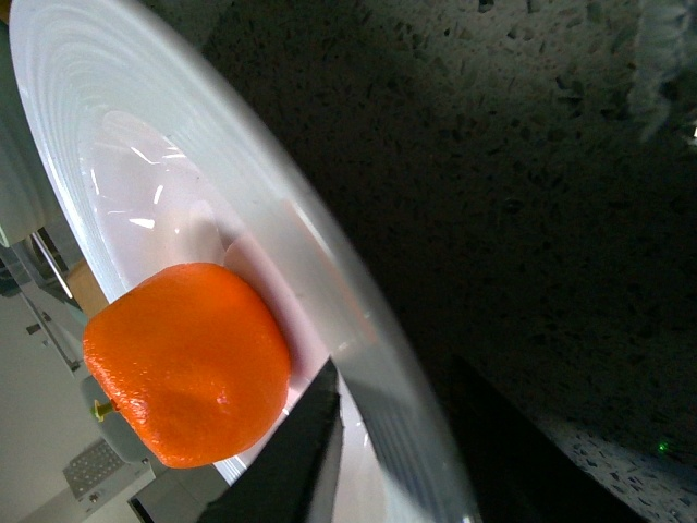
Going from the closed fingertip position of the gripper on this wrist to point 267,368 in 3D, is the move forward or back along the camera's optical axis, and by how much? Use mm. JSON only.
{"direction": "forward", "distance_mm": 39}

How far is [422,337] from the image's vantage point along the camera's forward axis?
11.7 cm

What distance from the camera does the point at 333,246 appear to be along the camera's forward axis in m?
0.066

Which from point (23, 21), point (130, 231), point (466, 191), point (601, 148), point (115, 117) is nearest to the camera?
point (601, 148)

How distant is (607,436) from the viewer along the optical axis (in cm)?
9.1

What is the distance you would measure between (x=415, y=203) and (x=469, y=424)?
1.87 inches

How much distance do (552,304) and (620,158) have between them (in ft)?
0.103

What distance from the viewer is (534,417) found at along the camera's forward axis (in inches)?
4.06

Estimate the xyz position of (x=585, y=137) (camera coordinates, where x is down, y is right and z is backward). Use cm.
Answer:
(-2.0, 3.6, -6.6)

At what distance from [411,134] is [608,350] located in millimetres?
57

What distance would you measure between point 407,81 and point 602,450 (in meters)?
0.089

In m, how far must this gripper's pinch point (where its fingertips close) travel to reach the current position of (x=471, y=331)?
0.023

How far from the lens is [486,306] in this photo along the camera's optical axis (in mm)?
97

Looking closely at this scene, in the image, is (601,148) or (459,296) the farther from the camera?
(459,296)

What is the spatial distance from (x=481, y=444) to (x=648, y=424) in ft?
0.110

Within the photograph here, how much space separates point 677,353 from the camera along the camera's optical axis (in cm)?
7.2

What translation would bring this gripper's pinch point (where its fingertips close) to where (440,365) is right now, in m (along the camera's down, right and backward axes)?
(0.004, 0.017, -0.018)

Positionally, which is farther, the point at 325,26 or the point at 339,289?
the point at 325,26

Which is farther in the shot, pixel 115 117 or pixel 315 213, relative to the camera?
pixel 115 117

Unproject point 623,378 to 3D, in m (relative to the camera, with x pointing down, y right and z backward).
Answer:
(0.021, 0.052, -0.082)

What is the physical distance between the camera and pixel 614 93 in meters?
0.061

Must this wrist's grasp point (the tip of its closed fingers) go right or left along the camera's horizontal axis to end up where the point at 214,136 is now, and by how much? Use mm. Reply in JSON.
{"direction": "left", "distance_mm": 31}

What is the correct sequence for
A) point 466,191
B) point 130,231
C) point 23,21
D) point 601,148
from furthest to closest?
point 130,231 > point 23,21 > point 466,191 > point 601,148

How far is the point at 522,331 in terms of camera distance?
0.093 metres

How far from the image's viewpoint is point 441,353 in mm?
115

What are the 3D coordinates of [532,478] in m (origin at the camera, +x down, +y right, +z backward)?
(0.032, 0.027, -0.064)
